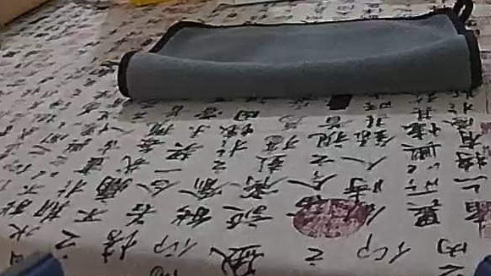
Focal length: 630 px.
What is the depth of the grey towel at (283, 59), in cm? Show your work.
Actual size ≈ 28.6 cm
Edges: (119, 73), (476, 43)
Apparent size = sqrt((476 - 119)^2 + (73 - 43)^2) = 358 px
Distance from the camera = focal length * actual size / apparent size = 630 * 28.6 / 358 = 50.3 cm
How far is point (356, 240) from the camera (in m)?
0.31
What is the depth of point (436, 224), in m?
0.32
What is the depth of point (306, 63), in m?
0.49
